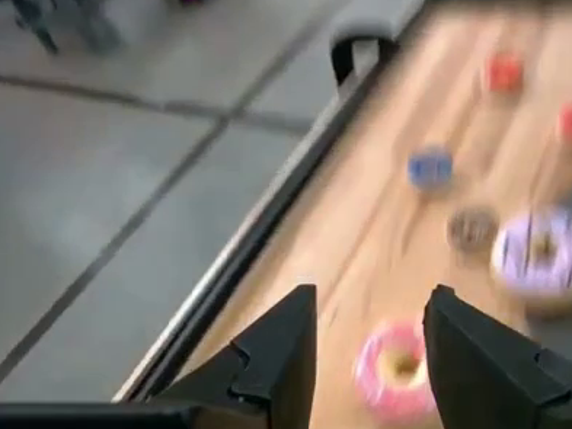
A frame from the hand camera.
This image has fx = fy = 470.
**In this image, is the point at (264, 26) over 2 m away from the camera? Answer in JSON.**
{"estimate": true}

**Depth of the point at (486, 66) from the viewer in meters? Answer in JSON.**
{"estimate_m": 0.58}

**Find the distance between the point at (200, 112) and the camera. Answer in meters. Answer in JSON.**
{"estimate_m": 2.53}

